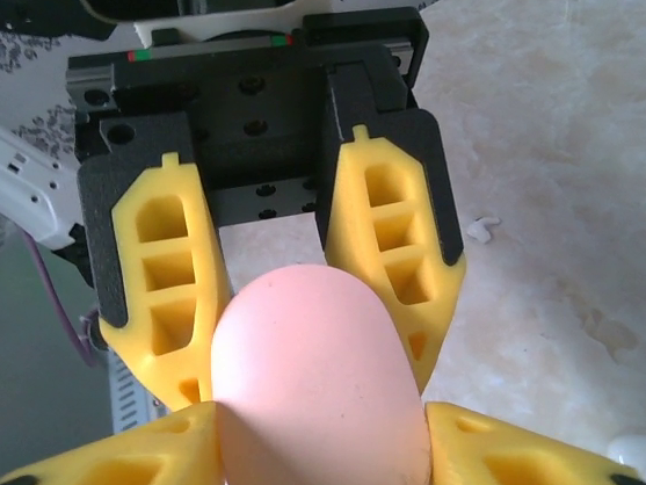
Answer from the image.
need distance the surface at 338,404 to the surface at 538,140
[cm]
47.2 cm

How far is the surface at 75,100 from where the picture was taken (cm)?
11.5 cm

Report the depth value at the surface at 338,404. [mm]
83 mm

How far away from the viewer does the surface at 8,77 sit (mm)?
598 mm

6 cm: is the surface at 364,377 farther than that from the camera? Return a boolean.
True

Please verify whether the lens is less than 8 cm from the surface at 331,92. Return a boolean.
False

